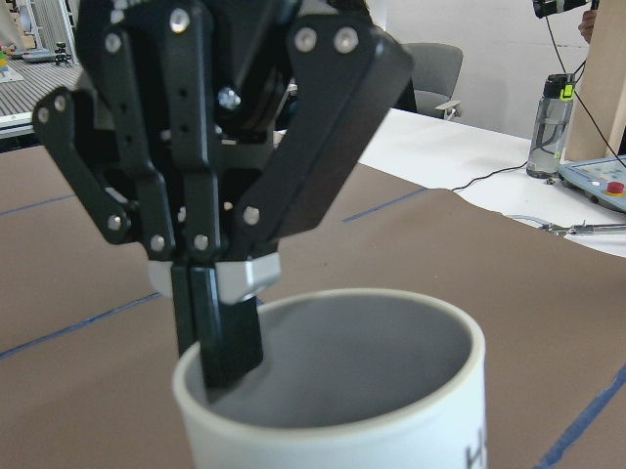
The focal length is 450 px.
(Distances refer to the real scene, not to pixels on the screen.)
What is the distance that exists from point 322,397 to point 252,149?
97 mm

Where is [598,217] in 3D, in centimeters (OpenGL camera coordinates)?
(55.9, 3.1, -88.9)

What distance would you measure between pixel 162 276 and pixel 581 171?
3.568 ft

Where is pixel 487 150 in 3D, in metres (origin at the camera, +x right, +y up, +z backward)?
(0.488, 0.231, -1.274)

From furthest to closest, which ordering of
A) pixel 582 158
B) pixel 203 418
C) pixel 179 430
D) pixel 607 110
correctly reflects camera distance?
pixel 582 158
pixel 607 110
pixel 179 430
pixel 203 418

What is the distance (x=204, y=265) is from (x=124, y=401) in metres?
0.323

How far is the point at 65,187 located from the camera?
866 millimetres

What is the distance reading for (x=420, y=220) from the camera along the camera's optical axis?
0.691m

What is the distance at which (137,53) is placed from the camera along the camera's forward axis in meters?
0.137

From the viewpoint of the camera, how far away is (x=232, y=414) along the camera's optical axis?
0.155m

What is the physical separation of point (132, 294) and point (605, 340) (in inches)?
20.43

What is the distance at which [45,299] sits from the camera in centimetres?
54.4

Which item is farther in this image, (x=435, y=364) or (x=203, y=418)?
(x=435, y=364)

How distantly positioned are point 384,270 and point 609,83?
856mm

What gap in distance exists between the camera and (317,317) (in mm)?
172

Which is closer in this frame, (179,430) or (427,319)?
(427,319)

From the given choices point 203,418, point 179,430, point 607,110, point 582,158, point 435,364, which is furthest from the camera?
point 582,158

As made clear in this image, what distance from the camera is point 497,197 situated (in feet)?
3.255

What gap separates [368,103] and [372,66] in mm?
11

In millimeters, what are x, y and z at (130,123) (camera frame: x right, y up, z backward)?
(-58, 34, -142)

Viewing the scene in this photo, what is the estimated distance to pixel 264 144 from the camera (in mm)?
147

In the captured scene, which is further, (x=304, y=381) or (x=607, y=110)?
(x=607, y=110)

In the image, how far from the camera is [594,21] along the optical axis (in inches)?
41.14
